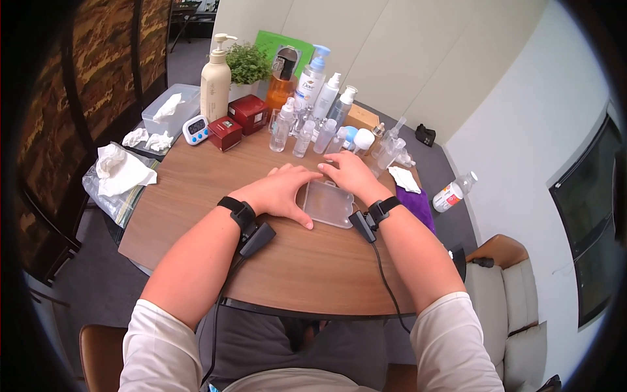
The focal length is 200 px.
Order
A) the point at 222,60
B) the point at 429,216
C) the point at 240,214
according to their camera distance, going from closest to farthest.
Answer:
the point at 240,214
the point at 222,60
the point at 429,216

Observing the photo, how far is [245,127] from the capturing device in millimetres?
448

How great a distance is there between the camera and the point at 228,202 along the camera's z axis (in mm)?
291

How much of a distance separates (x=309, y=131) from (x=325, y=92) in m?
0.15

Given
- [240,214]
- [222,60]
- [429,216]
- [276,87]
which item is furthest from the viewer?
[429,216]

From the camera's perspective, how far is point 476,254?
952 millimetres

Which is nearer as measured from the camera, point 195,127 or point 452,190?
point 195,127

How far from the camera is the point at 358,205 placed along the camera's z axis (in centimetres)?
44.9

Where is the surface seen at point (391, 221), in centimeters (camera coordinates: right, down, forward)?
(12.5, 4.4, 34.4)

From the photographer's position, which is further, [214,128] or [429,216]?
[429,216]

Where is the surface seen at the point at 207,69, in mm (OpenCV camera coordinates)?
(-244, -272, 317)

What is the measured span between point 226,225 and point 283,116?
0.26 meters

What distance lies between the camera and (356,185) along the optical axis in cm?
39.6

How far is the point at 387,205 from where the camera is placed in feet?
1.16

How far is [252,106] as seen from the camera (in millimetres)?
510

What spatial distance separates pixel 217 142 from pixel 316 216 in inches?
11.63

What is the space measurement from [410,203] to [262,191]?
0.43 meters

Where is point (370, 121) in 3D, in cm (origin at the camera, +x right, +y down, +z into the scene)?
(17.4, -26.9, 67.2)

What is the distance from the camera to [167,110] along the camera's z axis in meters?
0.35

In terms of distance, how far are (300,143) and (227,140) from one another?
0.17 m

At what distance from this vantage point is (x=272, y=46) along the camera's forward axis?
1.76 meters

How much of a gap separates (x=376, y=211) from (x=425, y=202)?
33.1cm
